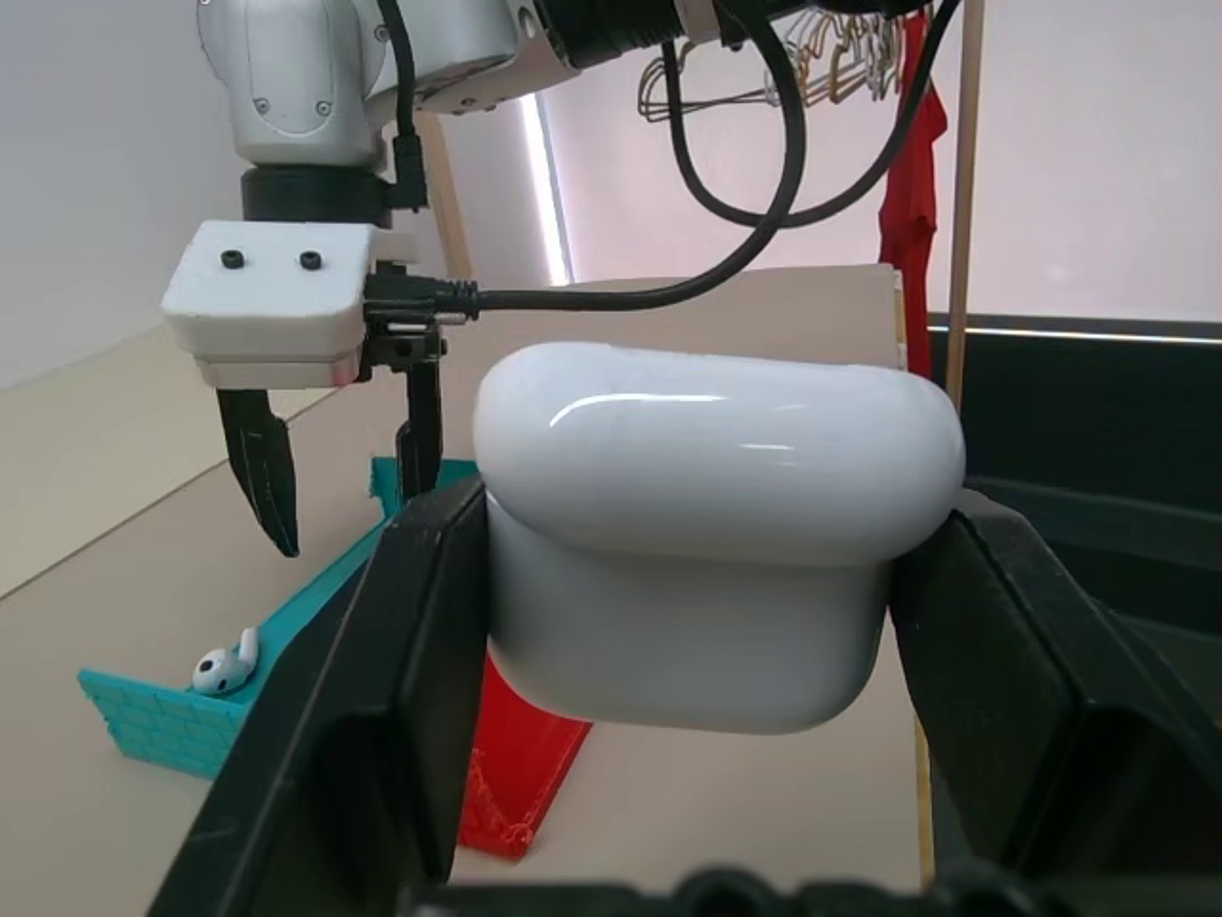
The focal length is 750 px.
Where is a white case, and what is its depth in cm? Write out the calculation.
Pixel: (718, 556)
Opposite edges: (490, 523), (899, 557)
Size in the image = √((899 − 490)² + (557 − 523)²) = 410 px
Physical size ≈ 4.5 cm
Depth = focal length × physical size ÷ size in the image = 750 × 4.5 ÷ 410 = 8.2 cm
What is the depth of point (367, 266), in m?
0.209
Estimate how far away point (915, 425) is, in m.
0.073
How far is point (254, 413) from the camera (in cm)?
26.0
